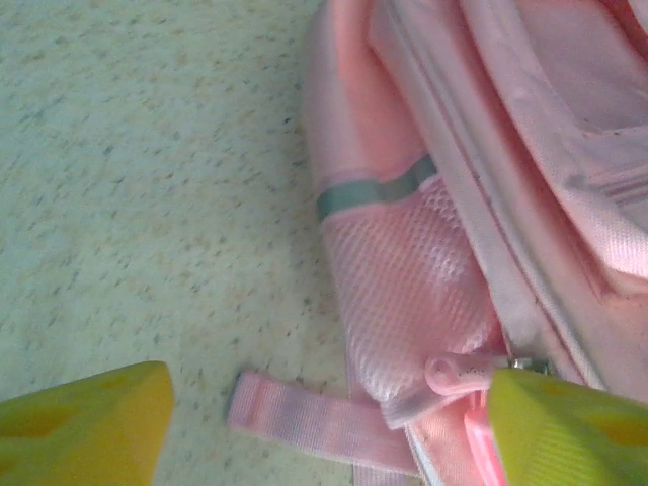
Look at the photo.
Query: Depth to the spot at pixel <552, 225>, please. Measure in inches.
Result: That's 4.7 inches.
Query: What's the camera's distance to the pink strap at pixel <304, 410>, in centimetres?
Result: Estimated at 18.6 centimetres.
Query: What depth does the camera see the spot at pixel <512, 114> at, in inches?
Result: 4.9 inches from the camera.
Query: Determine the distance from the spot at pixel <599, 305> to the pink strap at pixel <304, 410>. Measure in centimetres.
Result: Estimated: 13.0 centimetres.
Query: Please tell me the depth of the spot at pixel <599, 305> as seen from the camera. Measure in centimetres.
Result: That's 11.4 centimetres.
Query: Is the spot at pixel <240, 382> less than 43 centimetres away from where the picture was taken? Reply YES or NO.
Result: YES
